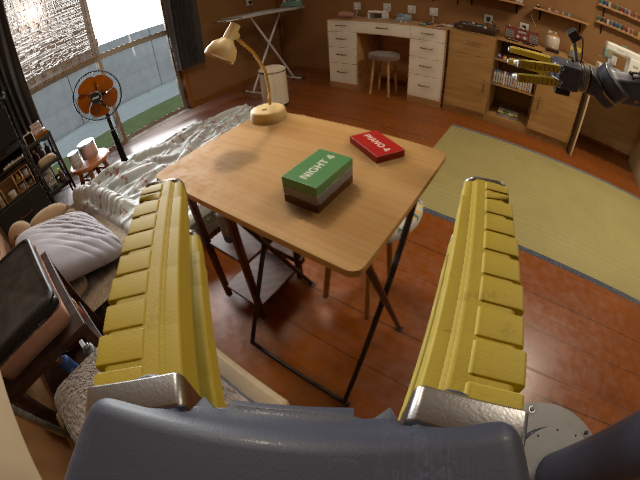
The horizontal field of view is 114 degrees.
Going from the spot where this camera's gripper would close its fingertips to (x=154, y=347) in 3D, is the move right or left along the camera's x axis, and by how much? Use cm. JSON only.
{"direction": "left", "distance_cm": 4.0}

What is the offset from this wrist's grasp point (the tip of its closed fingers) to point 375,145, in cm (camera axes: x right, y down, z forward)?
(11.4, -18.3, 49.3)

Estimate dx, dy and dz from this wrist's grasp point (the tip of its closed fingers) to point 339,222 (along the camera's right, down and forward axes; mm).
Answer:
(29, -15, 350)

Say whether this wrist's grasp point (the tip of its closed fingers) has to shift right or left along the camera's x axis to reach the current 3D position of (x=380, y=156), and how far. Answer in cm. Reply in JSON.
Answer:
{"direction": "right", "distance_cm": 11.7}

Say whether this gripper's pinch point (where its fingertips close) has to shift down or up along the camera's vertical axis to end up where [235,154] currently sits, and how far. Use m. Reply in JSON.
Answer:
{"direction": "up", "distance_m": 0.179}

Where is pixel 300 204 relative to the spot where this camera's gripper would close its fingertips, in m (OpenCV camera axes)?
(-0.033, -0.046, 0.378)

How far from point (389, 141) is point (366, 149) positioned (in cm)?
6.2

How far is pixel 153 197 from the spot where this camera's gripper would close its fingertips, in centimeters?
7.5

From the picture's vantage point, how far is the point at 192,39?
254.2 centimetres

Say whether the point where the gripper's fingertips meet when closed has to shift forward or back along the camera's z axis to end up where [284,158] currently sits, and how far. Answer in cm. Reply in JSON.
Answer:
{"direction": "forward", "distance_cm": 50.7}

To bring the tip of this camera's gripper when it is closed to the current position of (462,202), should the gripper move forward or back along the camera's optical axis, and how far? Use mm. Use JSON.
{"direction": "back", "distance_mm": 35}

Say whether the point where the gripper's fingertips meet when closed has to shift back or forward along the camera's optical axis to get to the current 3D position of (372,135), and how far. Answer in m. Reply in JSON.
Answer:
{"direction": "forward", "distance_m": 0.528}

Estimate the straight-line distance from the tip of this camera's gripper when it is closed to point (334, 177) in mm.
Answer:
377

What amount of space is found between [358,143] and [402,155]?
96 millimetres

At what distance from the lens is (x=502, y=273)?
0.263 ft

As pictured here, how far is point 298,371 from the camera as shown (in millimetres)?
1013

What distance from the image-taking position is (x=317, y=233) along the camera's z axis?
482 mm

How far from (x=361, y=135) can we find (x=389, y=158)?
99 mm

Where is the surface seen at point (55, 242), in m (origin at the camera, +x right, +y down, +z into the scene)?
(-1.102, 0.010, 1.028)

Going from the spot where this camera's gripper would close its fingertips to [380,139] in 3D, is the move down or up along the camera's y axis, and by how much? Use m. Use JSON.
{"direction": "up", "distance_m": 0.203}
